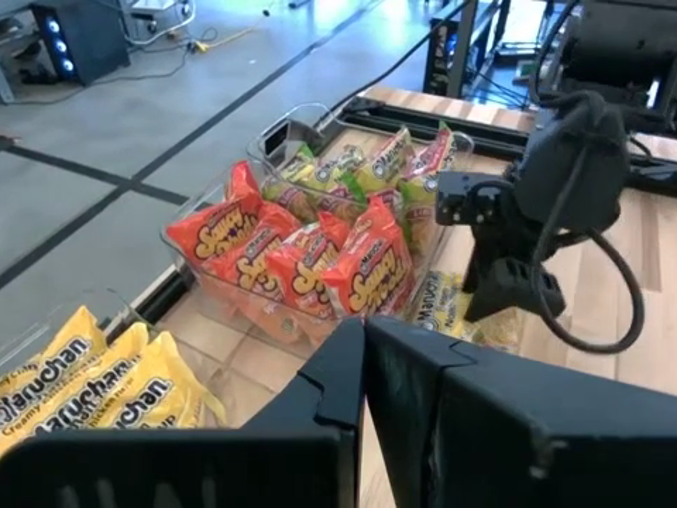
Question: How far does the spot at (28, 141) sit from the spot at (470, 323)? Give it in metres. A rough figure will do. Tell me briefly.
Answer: Close to 2.75 m.

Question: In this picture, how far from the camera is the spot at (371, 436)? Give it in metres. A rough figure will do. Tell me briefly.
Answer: It's about 0.40 m away.

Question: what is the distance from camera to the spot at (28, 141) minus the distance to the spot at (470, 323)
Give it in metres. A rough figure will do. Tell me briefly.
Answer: About 1.96 m further away.

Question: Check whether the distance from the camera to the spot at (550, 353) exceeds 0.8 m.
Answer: no

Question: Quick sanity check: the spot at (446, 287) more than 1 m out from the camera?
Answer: no

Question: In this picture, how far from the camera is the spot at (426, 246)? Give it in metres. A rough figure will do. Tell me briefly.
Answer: Looks like 0.54 m.

